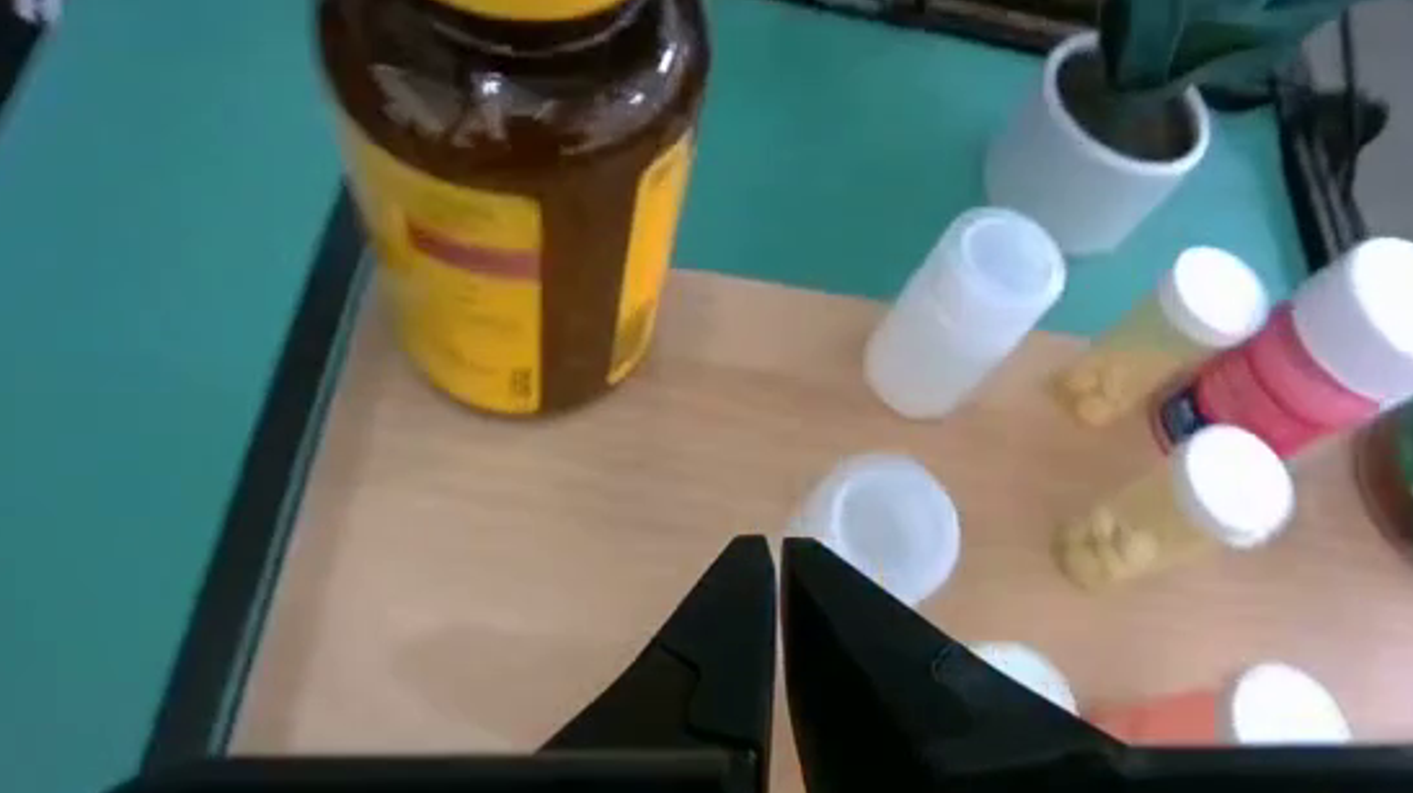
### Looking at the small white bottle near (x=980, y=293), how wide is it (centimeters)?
3.1 centimeters

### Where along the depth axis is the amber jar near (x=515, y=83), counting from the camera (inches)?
5.3 inches

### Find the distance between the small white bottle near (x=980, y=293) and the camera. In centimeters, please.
20.1 centimeters

